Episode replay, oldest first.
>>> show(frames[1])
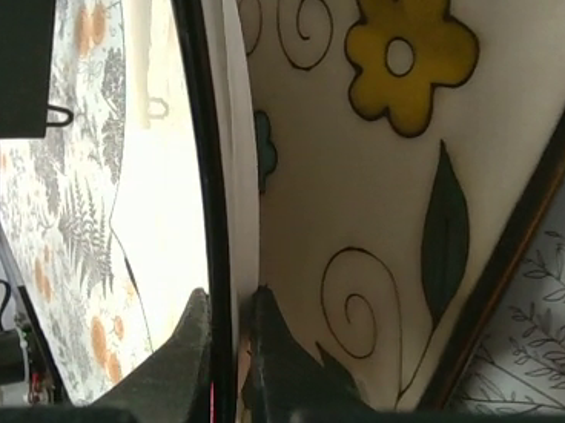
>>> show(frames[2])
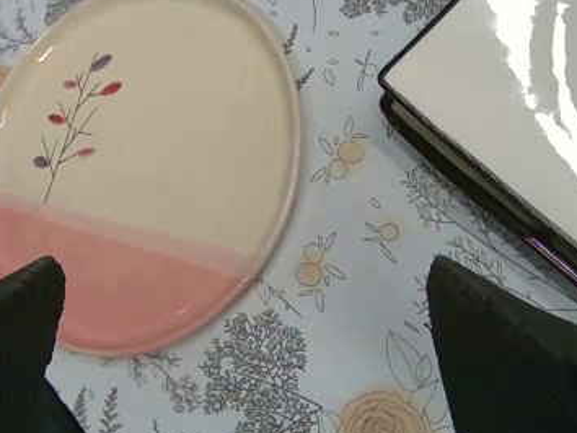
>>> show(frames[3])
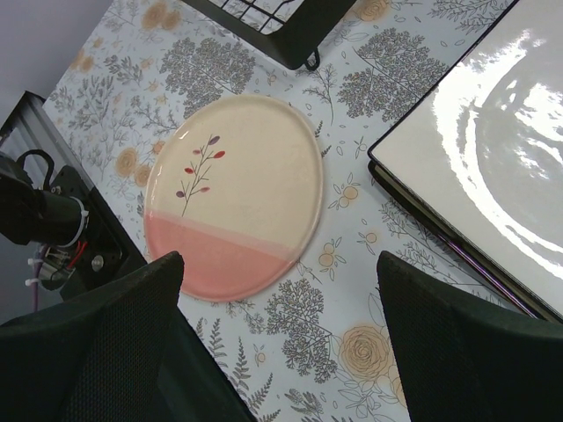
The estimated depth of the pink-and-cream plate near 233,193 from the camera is 34 cm.
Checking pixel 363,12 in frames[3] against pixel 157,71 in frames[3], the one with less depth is pixel 363,12 in frames[3].
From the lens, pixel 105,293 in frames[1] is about 44 cm away.
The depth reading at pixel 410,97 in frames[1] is 16 cm.
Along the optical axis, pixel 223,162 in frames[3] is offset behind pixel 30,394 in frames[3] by 30 cm.
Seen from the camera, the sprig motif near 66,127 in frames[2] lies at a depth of 37 cm.
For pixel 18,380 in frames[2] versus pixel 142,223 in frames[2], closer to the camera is pixel 18,380 in frames[2].
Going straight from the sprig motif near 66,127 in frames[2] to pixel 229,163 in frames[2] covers 11 cm.
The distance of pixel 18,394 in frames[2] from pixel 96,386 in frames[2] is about 23 cm.
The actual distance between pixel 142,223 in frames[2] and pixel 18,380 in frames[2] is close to 22 cm.
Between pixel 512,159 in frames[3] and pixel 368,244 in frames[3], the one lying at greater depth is pixel 368,244 in frames[3].
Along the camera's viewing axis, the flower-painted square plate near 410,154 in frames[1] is 17 cm out.
